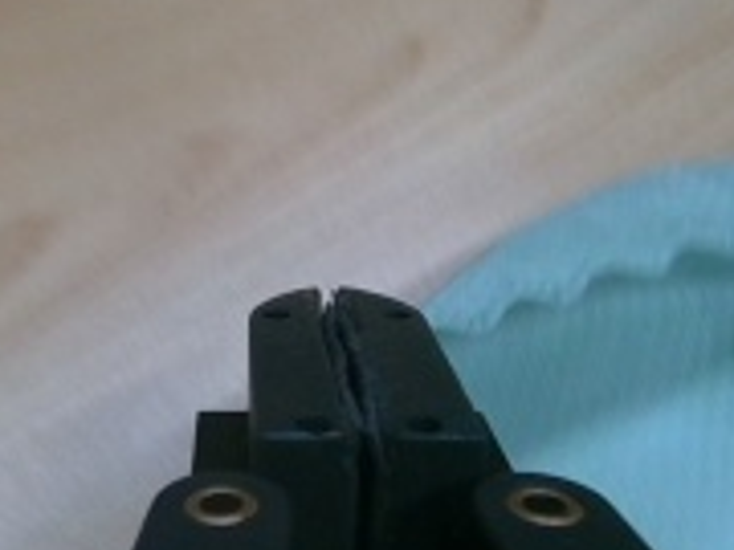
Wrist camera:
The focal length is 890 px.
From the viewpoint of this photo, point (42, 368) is 13.5 centimeters away.
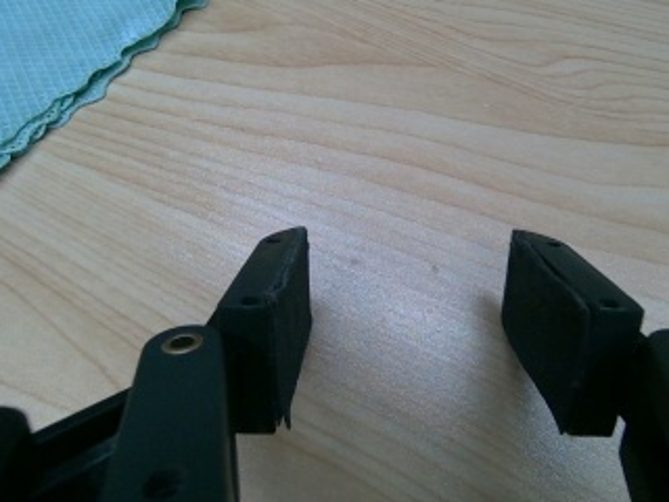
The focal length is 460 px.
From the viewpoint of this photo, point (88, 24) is 17.1 centimeters away.
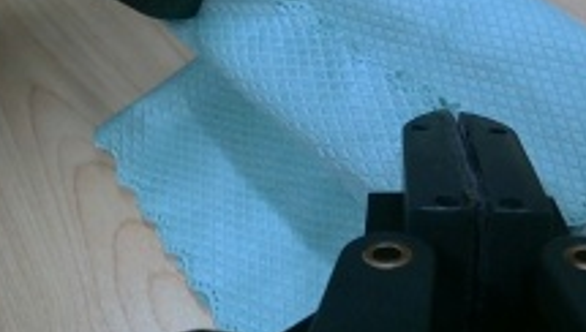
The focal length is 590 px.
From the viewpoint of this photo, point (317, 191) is 16.3 centimeters away.
